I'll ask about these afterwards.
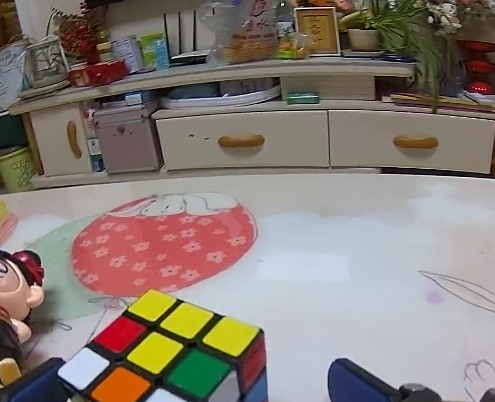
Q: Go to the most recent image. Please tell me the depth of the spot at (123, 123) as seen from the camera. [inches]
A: 47.4 inches.
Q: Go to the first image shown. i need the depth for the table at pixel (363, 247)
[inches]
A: 9.2 inches.
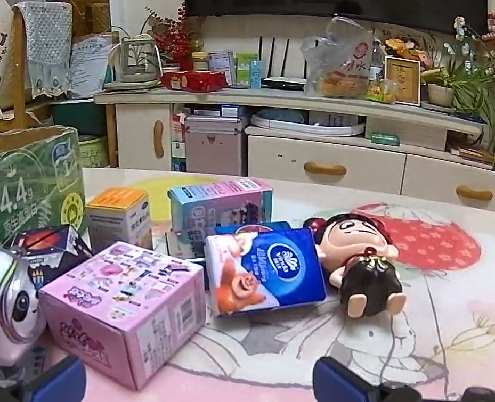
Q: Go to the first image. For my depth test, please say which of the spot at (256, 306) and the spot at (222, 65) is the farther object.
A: The spot at (222, 65).
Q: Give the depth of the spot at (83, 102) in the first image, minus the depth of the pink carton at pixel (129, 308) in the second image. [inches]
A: 41.8 inches.
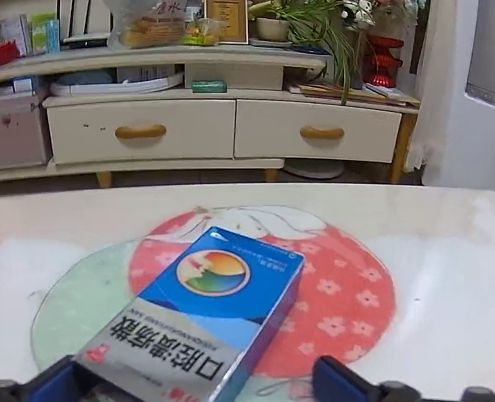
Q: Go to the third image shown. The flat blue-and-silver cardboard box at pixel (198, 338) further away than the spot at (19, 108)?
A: No.
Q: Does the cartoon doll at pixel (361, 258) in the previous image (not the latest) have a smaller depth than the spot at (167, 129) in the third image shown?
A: Yes.
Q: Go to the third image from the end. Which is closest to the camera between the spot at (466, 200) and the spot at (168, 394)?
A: The spot at (168, 394).
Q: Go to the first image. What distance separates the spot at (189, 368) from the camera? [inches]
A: 3.6 inches.
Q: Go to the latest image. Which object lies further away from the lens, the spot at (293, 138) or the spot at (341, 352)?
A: The spot at (293, 138).
